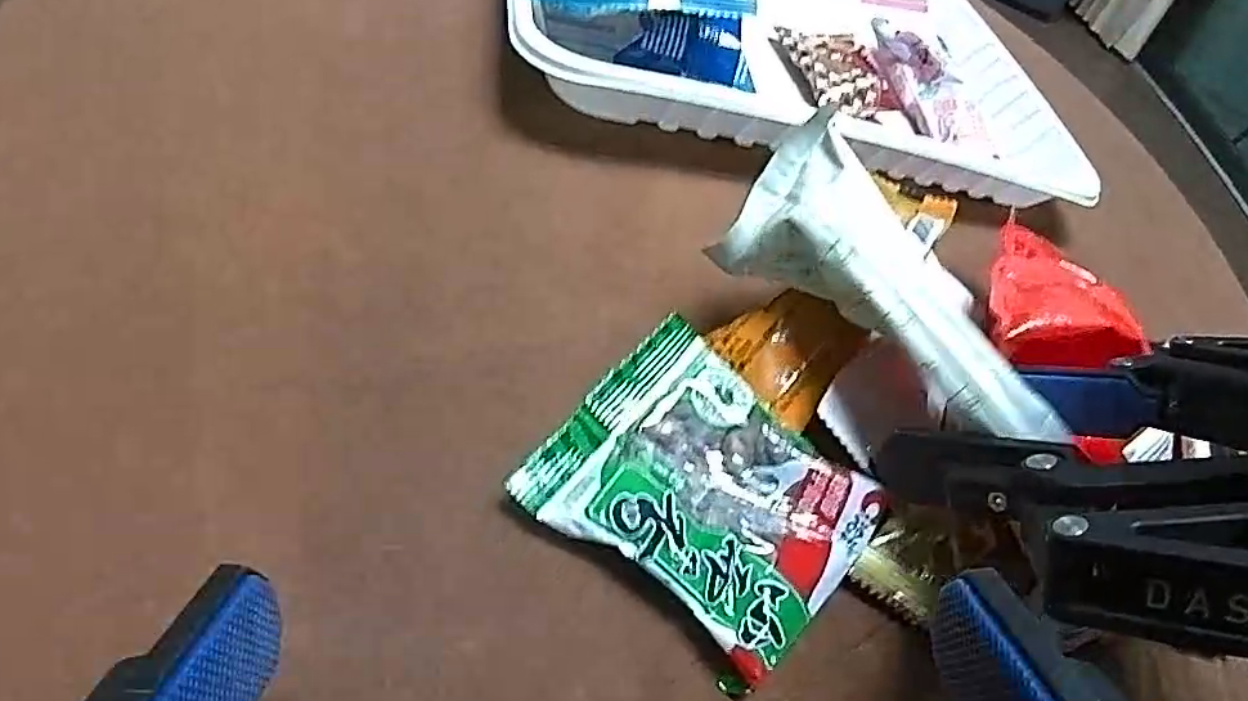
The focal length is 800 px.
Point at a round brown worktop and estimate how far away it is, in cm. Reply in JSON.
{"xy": [245, 247], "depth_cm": 23.0}
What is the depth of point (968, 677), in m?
0.10
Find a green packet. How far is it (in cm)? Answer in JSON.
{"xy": [695, 504], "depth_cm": 20.6}
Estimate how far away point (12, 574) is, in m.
0.15
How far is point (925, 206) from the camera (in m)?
0.34
